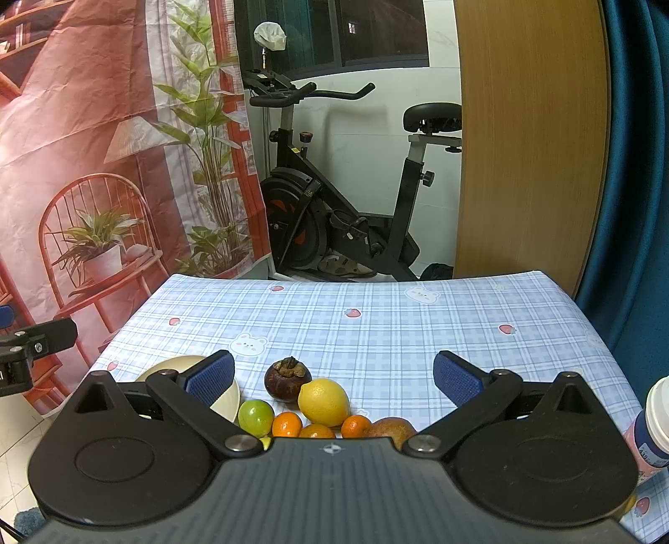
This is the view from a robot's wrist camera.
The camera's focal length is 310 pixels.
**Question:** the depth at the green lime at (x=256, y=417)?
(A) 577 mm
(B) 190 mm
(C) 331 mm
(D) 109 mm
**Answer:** C

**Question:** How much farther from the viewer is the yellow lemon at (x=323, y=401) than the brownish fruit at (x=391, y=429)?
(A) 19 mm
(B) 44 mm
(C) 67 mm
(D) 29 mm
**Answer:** B

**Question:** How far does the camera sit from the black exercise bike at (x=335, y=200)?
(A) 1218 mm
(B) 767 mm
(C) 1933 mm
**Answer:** A

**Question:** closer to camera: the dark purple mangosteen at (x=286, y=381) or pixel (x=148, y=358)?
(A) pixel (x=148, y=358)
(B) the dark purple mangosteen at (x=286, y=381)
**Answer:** B

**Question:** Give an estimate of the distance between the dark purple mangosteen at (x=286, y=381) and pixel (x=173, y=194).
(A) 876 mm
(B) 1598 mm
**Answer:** A

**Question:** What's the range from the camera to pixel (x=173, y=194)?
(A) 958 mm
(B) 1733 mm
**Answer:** A

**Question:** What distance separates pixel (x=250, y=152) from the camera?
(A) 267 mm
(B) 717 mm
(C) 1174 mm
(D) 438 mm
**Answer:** C

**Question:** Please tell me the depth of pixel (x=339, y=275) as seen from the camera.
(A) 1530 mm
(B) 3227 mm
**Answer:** A

